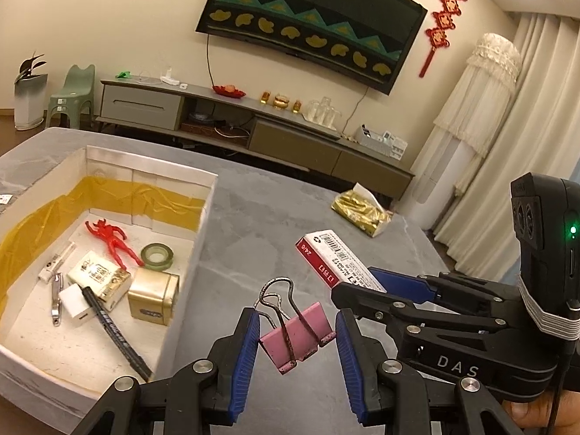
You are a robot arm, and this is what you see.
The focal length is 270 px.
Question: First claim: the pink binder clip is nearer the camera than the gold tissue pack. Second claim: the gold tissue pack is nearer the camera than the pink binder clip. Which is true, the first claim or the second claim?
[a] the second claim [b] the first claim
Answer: b

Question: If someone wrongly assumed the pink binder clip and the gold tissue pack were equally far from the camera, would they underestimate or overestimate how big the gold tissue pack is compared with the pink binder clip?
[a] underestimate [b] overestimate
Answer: a

